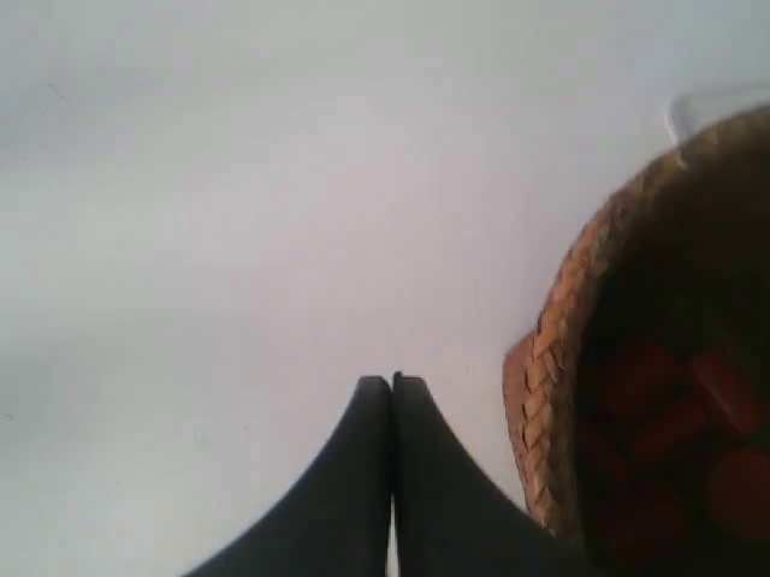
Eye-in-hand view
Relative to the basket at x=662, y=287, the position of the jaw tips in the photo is lower.
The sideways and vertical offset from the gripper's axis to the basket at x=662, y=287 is 0.18 meters right and 0.08 meters down.
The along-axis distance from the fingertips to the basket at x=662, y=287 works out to 0.26 meters.
